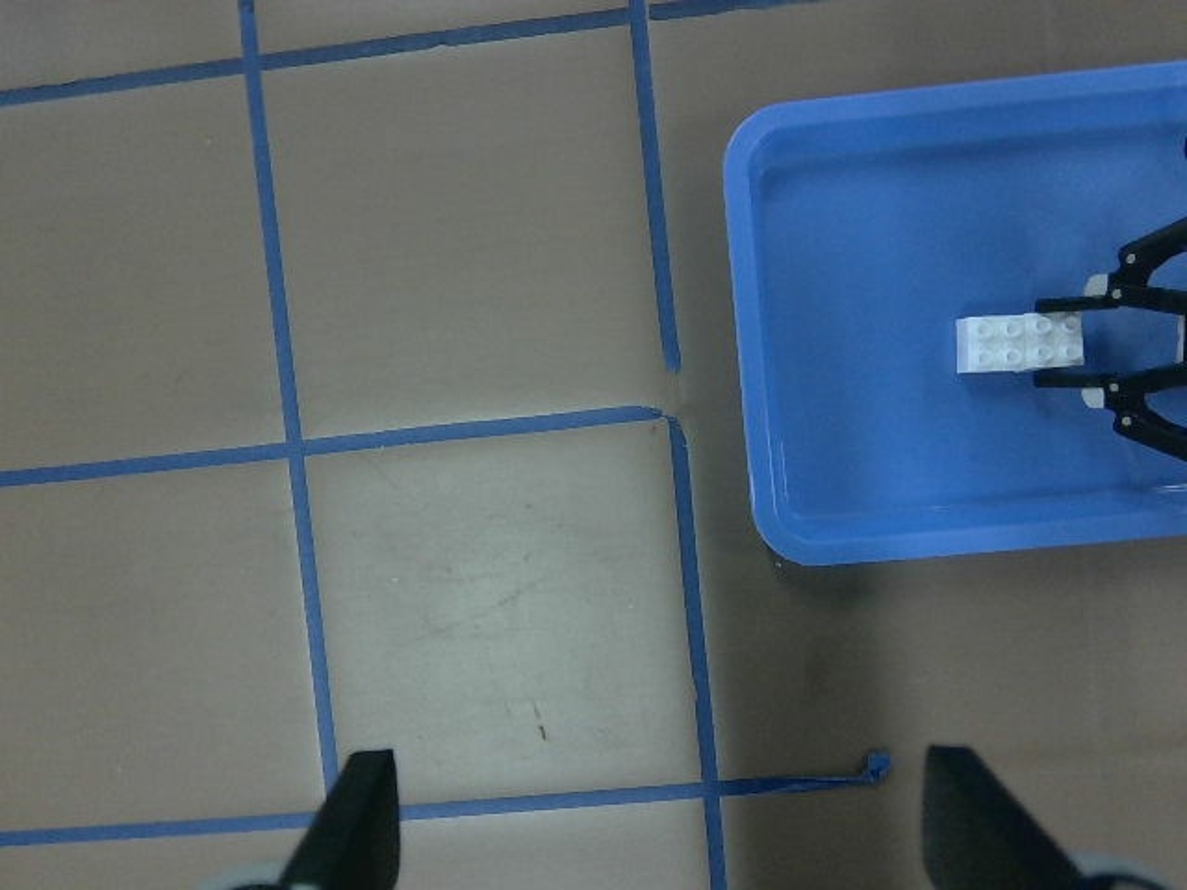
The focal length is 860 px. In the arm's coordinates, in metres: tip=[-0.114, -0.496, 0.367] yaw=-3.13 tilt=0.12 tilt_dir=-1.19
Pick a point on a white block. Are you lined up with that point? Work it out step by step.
White block: pixel (1032, 342)
Going straight down, the gripper lands at: (650, 538)
Gap right in the picture ≈ 0.222 m
Gap up in the picture ≈ 0.112 m
Picture right, in the arm's axes = (cos(yaw), sin(yaw)) = (cos(-3.13), sin(-3.13)) = (-1.000, -0.012)
Picture up, in the arm's axes = (-sin(yaw), cos(yaw)) = (0.012, -1.000)
Move = gap right * picture right + gap up * picture up = 0.222 * (-1.000, -0.012) + 0.112 * (0.012, -1.000) = (-0.221, -0.115) m
Goal = tip + move = (-0.114, -0.496) + (-0.221, -0.115) = (-0.335, -0.611) m
Length of the move = sqrt((-0.221)^2 + (-0.115)^2) = 0.249 m
Lined up (within 0.02 m)? 0.249 >= 0.02, so no
